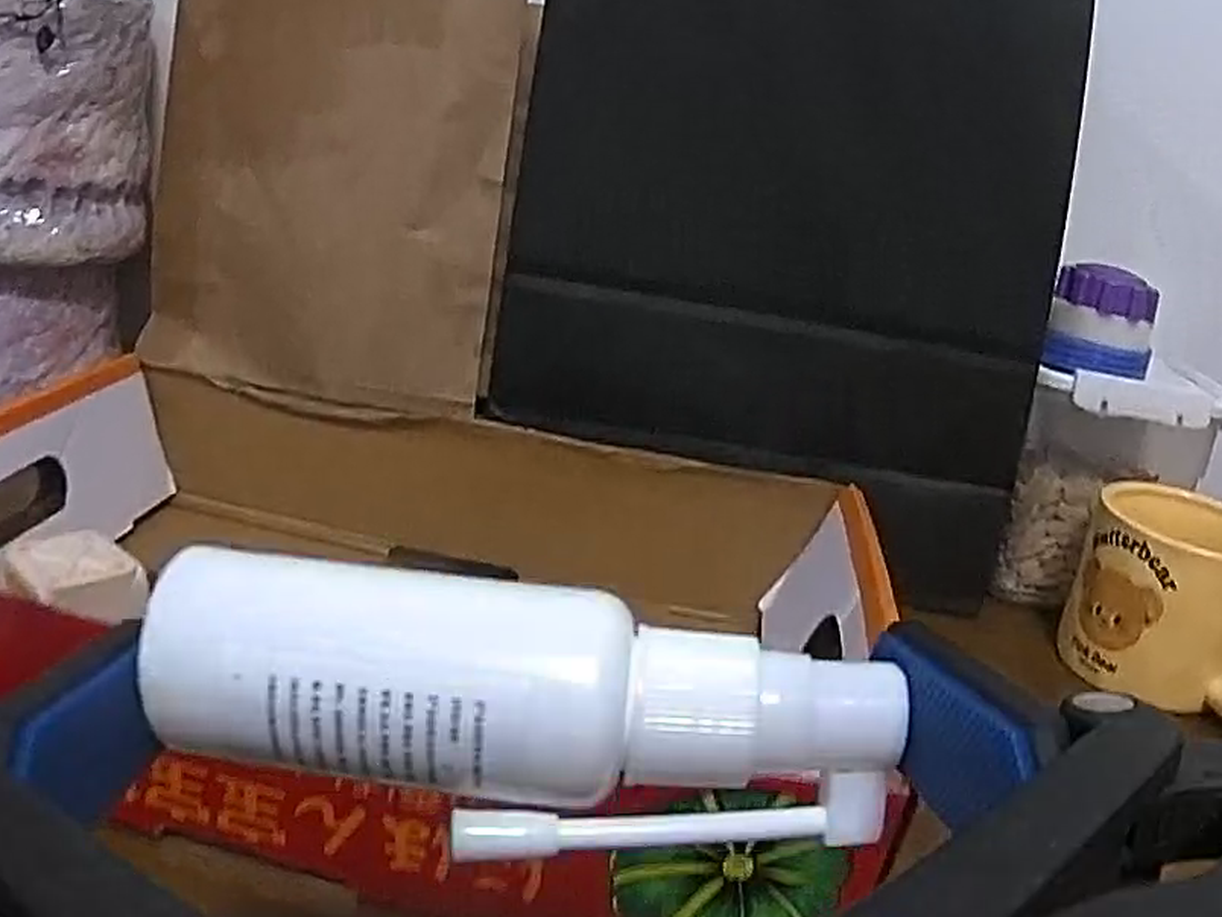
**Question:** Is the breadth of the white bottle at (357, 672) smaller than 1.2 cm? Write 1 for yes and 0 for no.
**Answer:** 0

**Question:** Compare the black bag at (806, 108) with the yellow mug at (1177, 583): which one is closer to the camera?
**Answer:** yellow mug

